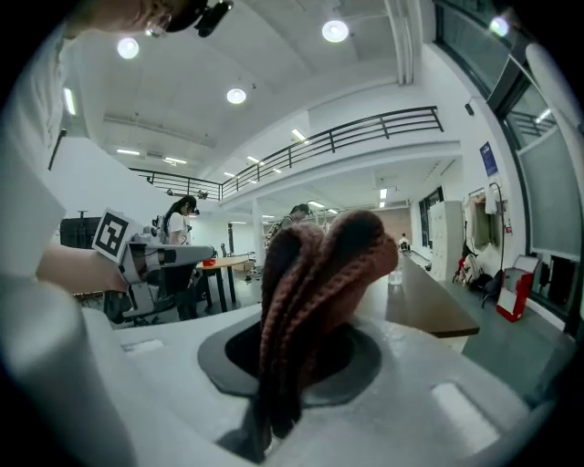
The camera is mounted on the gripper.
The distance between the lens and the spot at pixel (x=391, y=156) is 220.5 centimetres.
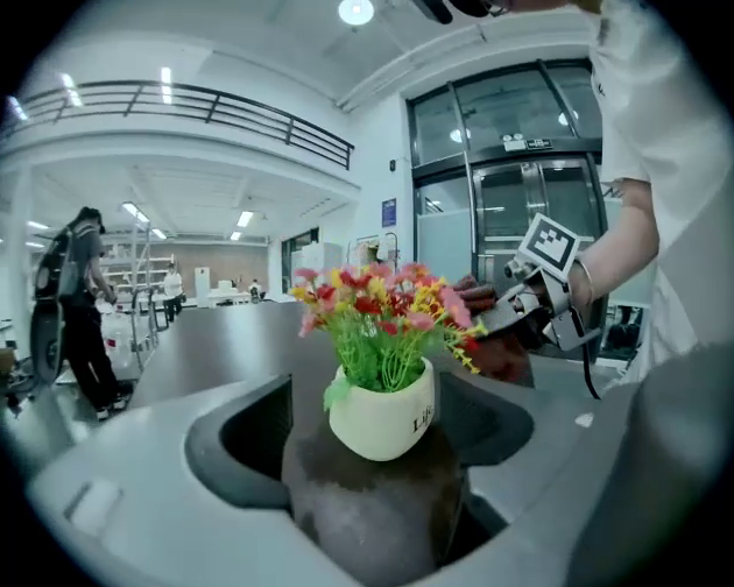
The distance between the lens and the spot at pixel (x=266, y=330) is 54.6 centimetres.
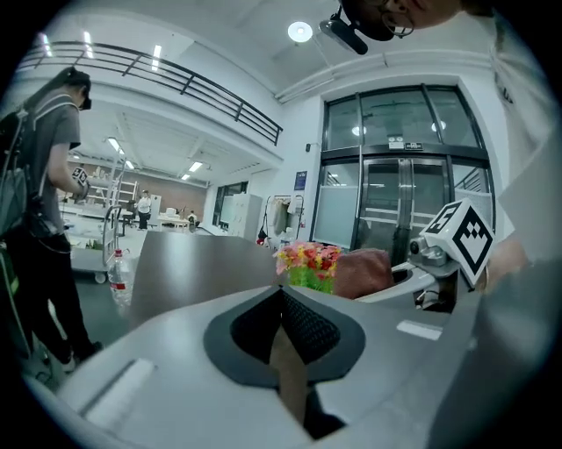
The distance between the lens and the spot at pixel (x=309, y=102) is 302.2 centimetres.
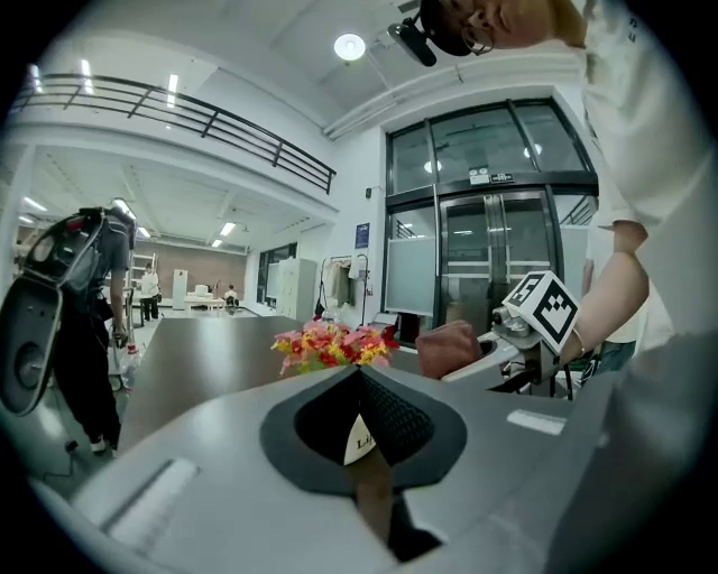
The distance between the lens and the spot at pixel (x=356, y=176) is 321.6 centimetres.
